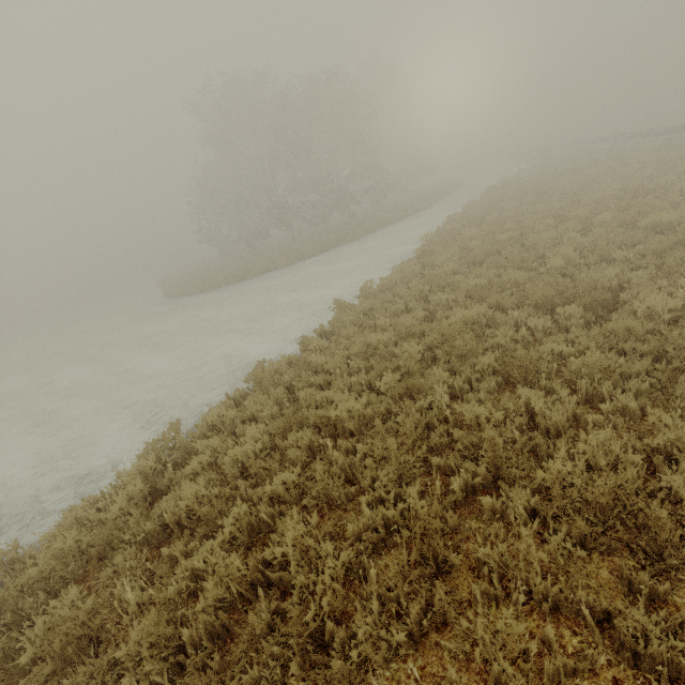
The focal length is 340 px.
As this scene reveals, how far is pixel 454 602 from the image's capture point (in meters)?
3.02

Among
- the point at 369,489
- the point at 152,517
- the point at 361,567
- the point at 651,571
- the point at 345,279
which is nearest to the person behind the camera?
the point at 651,571

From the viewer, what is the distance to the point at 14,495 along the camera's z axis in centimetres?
791

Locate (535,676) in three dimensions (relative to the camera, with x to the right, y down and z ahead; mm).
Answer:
(1460, 2527, 2588)

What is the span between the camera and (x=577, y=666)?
8.02 feet

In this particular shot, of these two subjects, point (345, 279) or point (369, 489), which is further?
point (345, 279)

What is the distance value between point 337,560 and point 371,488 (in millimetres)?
1122

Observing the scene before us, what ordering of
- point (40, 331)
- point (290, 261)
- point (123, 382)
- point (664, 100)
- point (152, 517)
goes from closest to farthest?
point (152, 517), point (123, 382), point (290, 261), point (40, 331), point (664, 100)

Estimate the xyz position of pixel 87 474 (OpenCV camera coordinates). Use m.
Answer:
(-5.69, 2.95, 7.63)

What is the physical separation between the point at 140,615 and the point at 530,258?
11.0 metres

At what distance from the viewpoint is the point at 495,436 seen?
4.02m

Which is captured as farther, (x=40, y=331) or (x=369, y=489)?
(x=40, y=331)

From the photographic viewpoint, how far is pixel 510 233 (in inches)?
482

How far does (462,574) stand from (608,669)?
116cm

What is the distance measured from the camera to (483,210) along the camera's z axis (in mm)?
18984

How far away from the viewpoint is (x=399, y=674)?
283 centimetres

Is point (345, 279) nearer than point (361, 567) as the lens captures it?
No

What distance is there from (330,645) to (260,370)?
5713mm

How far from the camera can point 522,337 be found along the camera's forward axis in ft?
21.4
